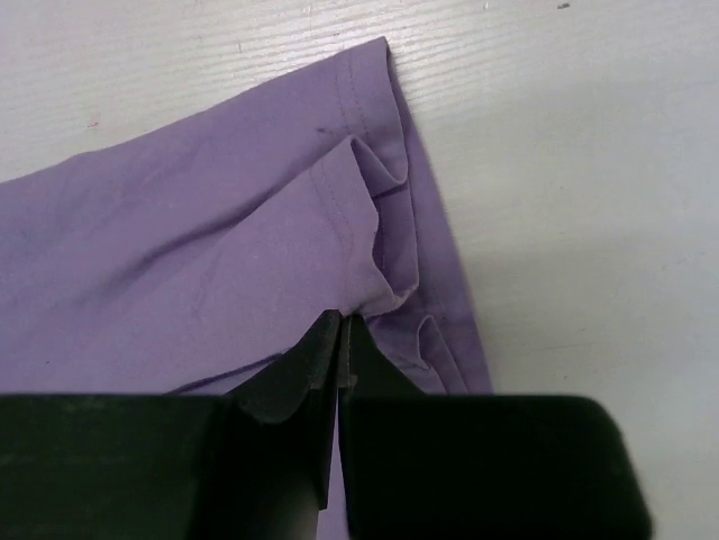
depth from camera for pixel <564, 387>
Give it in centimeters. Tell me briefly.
Looks like 19.2 centimeters.
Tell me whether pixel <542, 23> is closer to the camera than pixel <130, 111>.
yep
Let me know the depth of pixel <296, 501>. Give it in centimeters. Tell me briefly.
6.9 centimeters from the camera.
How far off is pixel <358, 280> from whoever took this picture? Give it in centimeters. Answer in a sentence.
Pixel <358, 280> sits about 16.7 centimeters away.
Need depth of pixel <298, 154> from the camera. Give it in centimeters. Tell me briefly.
About 17.9 centimeters from the camera.
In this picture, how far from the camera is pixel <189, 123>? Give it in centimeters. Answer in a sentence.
That's 18.8 centimeters.
